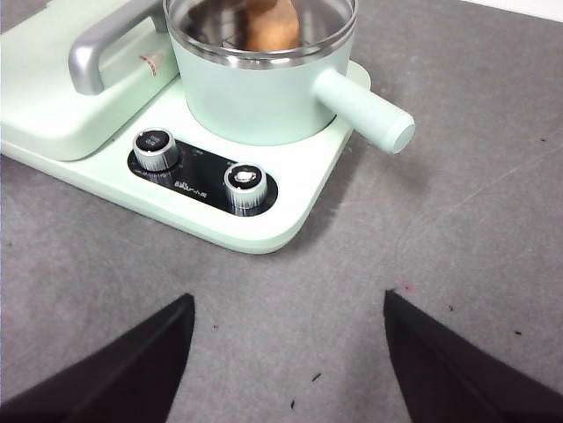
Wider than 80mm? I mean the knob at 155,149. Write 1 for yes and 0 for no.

0

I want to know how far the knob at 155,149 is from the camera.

Approximately 321mm.

